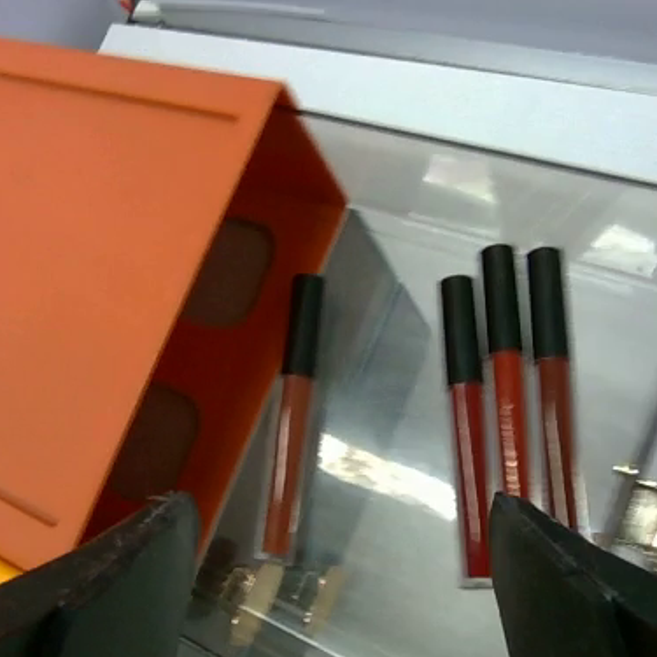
If the photo were cut along a vertical line running between the small gold clip located at (656, 501) and the raised orange lid located at (30, 275), which piece would hold the raised orange lid located at (30, 275), the left or right one?

Left.

Pulling a string tight with the raised orange lid located at (30, 275) as the anchor and the small gold clip located at (656, 501) as the far end, which way does it stretch in the image, right or left?

Right.

